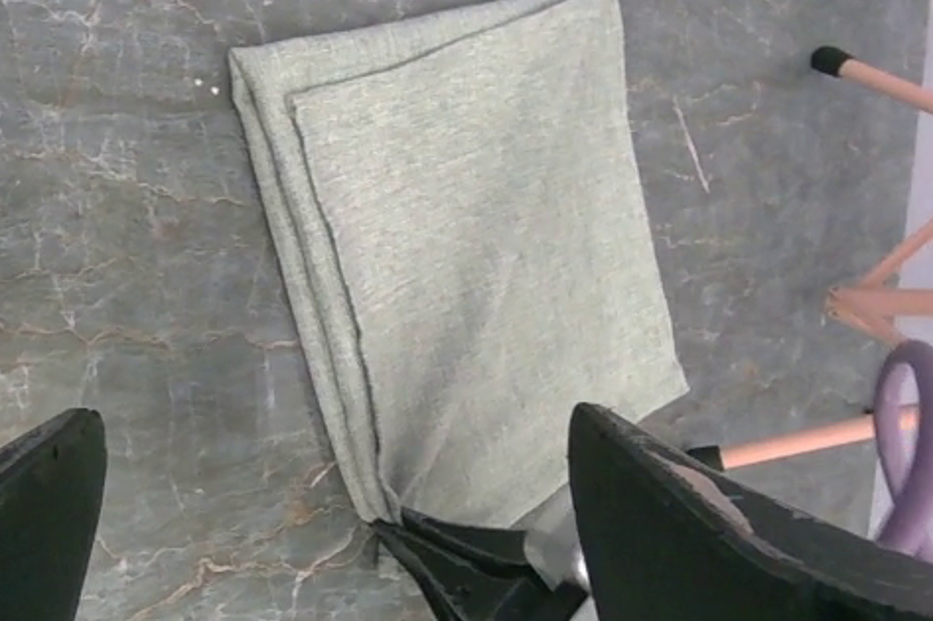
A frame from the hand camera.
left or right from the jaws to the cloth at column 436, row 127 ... Right.
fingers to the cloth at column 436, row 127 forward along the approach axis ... 242 mm.
